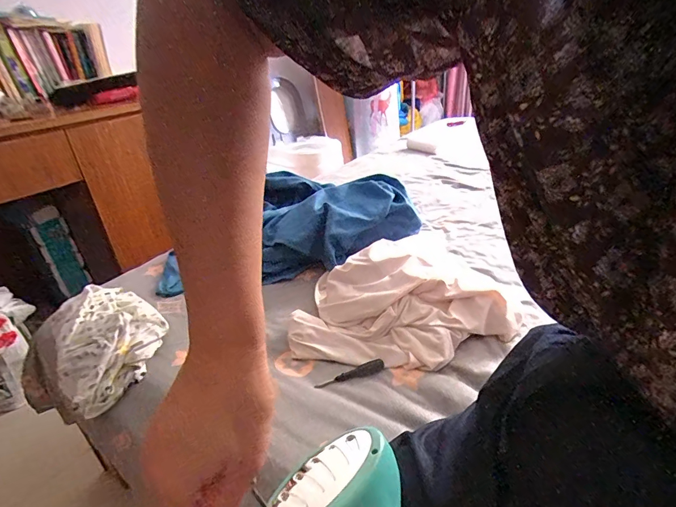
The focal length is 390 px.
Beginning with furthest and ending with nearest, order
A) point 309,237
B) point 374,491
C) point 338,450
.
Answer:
point 309,237, point 338,450, point 374,491

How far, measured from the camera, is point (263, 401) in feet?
0.72

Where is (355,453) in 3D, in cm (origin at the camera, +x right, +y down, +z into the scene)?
(1.6, 16.3, 31.6)

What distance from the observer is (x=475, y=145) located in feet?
4.79

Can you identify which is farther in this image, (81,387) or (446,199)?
(446,199)

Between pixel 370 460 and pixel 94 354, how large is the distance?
476mm

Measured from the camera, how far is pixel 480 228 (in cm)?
93.8

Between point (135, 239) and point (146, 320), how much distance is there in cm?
87.3

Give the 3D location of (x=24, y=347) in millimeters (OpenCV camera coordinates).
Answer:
(-895, 269, 1126)

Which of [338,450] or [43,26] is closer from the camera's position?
[338,450]

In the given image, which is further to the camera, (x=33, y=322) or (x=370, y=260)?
(x=33, y=322)

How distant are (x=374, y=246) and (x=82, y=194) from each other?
1.17 m

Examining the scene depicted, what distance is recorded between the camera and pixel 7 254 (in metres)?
1.30

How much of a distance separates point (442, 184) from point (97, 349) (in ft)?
3.32

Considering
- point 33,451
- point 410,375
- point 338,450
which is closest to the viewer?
point 338,450

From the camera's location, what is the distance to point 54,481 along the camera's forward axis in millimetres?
1054

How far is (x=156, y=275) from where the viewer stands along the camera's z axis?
33.58 inches

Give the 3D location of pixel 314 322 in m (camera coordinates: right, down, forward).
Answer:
(-0.036, 0.112, 0.632)

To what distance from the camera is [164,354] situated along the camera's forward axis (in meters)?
0.62

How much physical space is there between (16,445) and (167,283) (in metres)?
0.79

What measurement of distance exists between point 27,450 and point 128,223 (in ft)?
2.32

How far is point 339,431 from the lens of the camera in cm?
48.9

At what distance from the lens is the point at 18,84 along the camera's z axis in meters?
1.25
